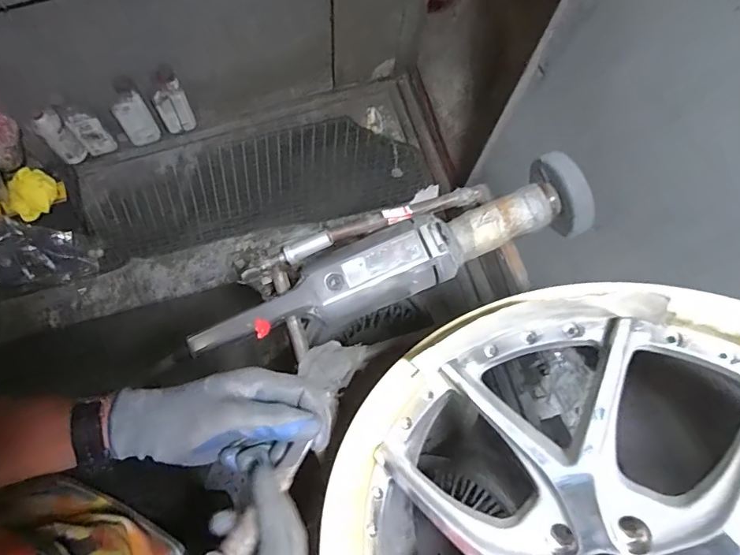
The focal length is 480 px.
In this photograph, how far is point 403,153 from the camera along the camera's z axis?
58.84 inches

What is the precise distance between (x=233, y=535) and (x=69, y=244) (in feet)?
3.97

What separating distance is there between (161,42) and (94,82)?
23.7 cm

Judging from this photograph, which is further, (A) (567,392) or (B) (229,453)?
(A) (567,392)

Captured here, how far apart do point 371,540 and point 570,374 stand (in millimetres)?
317

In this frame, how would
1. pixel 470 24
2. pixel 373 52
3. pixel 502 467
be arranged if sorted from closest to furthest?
pixel 502 467 → pixel 373 52 → pixel 470 24

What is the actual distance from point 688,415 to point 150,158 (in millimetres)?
1459

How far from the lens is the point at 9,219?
1233 millimetres

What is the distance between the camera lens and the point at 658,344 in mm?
447

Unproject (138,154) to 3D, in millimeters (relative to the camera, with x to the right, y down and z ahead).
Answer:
(-708, -374, 1409)

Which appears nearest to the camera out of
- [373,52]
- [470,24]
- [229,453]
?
[229,453]

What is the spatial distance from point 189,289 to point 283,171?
18.22 inches

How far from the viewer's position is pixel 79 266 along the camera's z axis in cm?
127.6

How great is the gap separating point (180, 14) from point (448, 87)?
815mm

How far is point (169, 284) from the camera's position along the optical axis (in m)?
1.33

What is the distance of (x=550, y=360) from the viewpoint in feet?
2.10

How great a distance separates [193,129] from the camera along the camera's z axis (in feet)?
4.63

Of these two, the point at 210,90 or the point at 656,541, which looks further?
the point at 210,90

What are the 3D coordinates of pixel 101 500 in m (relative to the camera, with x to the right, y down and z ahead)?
(-0.314, 0.261, 0.537)

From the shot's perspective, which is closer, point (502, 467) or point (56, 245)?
point (502, 467)

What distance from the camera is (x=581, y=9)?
0.73 meters

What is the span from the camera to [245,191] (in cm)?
144.5

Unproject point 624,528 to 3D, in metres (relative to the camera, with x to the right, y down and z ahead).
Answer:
(0.227, 0.225, 0.447)
